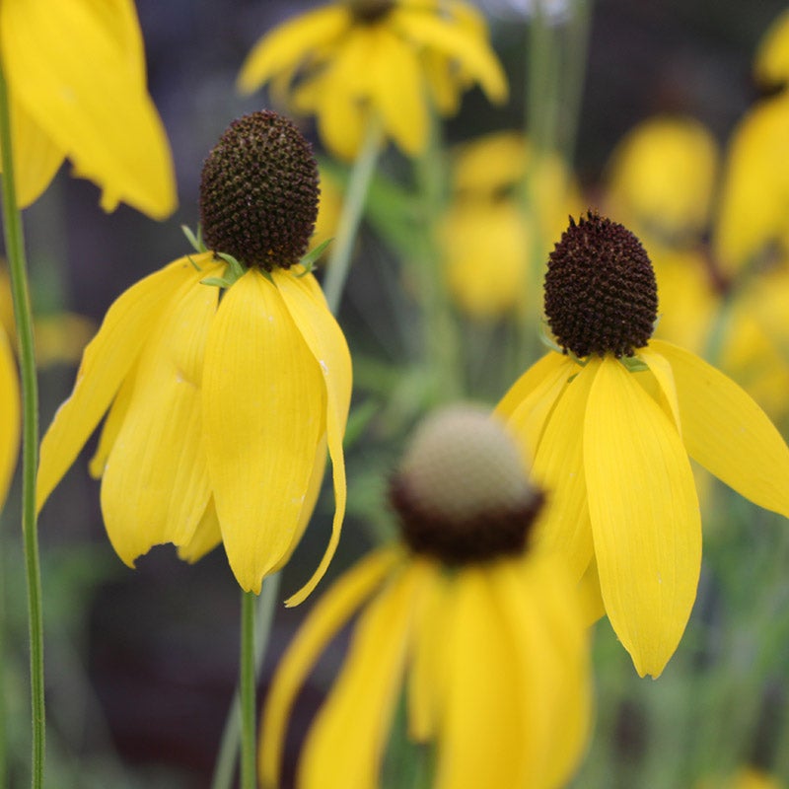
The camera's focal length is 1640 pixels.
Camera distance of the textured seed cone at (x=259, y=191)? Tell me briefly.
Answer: Roughly 19.0 centimetres from the viewpoint.
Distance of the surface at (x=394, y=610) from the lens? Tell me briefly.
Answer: 15.1 centimetres or so.
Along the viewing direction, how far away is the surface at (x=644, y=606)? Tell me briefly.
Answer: Approximately 17.0 centimetres.
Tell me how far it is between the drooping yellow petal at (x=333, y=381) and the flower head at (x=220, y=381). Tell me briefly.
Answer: 1.2 centimetres or so.
